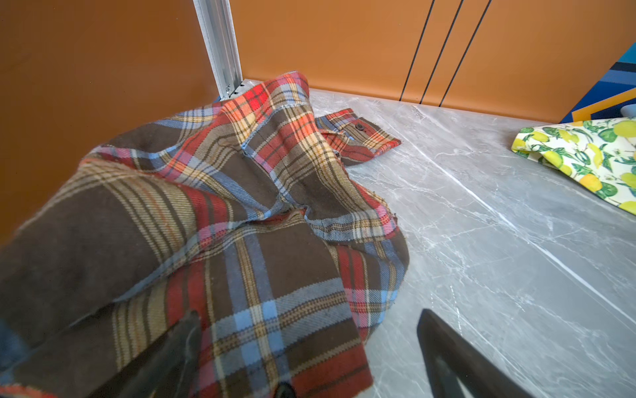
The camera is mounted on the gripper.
> Depth-wise, point (331, 101) or point (223, 149): which comes first?
point (223, 149)
> Camera distance of point (250, 84), in cm? A rough figure will do.
about 43 centimeters
> Estimate the real-world distance between point (331, 101) and point (384, 135). Measure in cm. A rough figure will do.
about 12 centimeters
